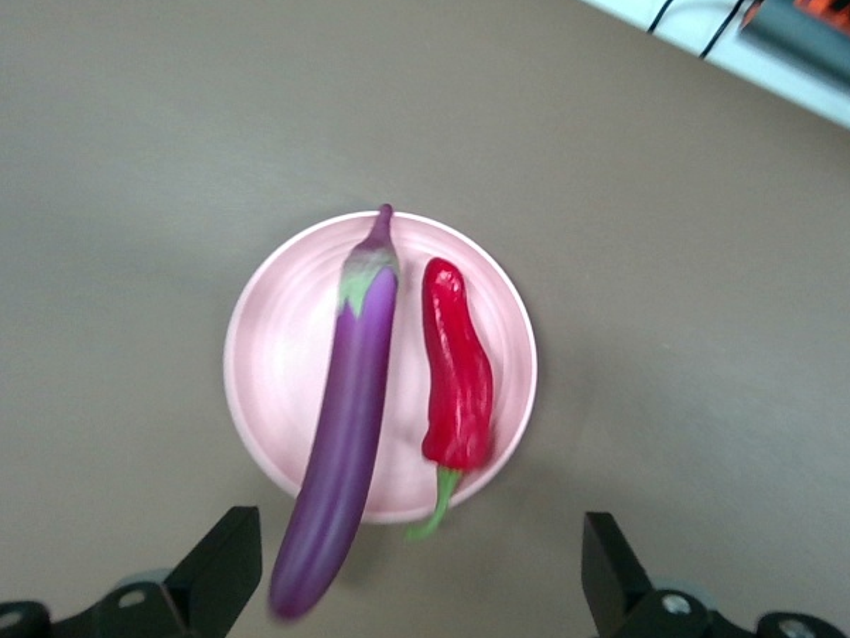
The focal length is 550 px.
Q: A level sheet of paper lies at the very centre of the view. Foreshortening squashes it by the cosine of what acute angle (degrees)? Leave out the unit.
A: 4
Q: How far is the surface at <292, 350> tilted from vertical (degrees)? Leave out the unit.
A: 86
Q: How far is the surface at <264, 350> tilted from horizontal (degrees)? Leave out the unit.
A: 31
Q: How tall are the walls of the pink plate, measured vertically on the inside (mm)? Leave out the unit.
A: 22
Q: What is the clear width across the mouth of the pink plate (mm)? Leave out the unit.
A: 189
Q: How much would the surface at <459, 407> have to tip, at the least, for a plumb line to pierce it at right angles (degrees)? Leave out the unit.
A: 8
